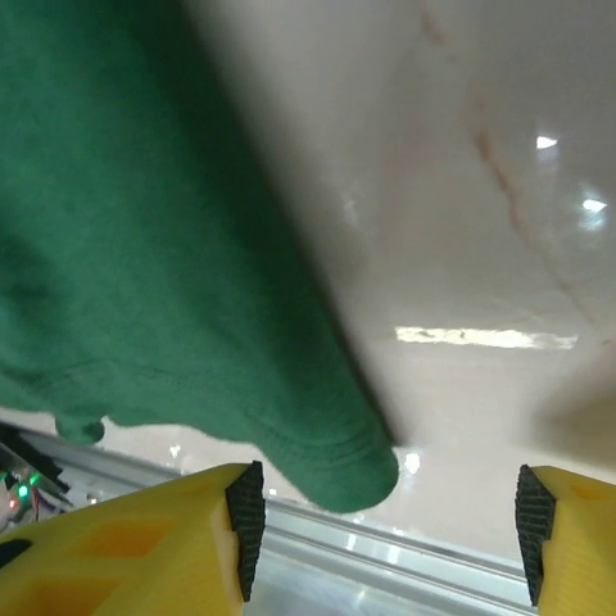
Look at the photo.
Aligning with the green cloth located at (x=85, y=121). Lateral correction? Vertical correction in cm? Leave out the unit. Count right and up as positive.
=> -4.1, 6.5
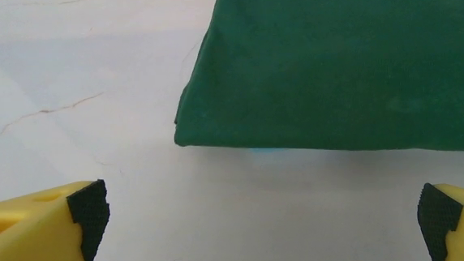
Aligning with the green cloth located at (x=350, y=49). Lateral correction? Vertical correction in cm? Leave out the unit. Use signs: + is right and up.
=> 5.6, 0.2
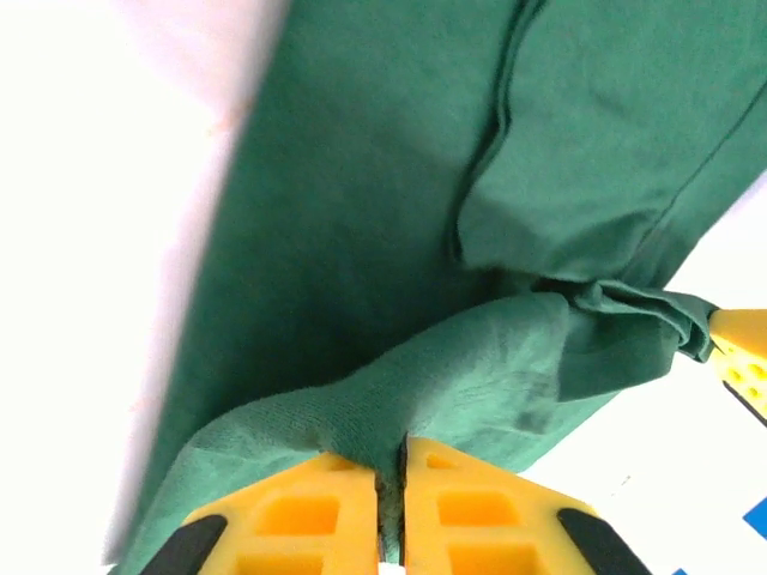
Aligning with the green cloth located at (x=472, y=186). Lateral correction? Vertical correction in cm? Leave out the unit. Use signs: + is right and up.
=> 2.6, 3.6
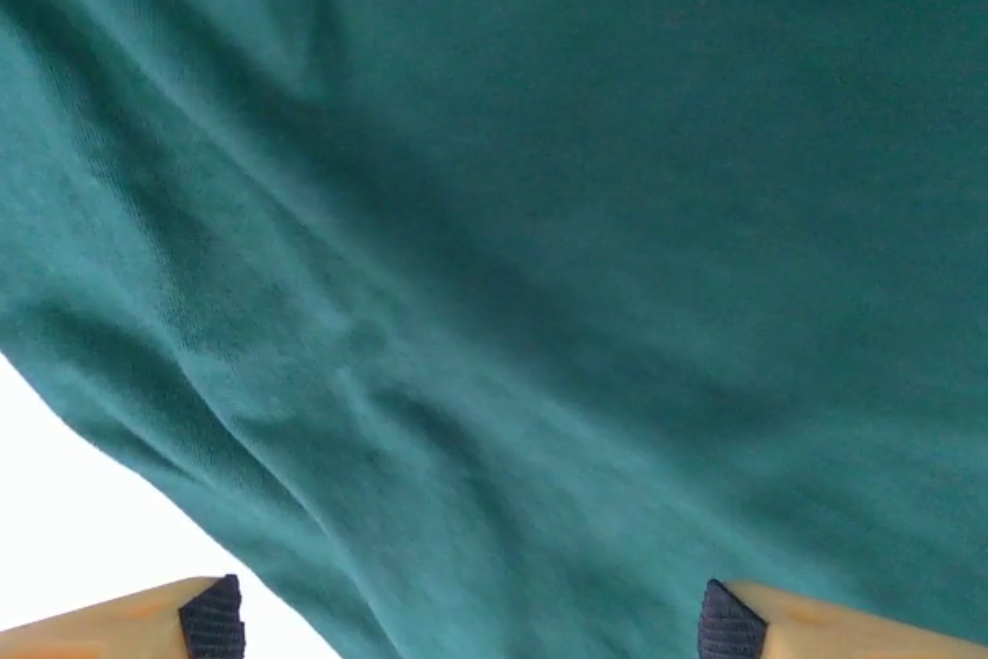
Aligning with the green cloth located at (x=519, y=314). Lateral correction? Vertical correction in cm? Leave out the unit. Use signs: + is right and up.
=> 0.9, 3.0
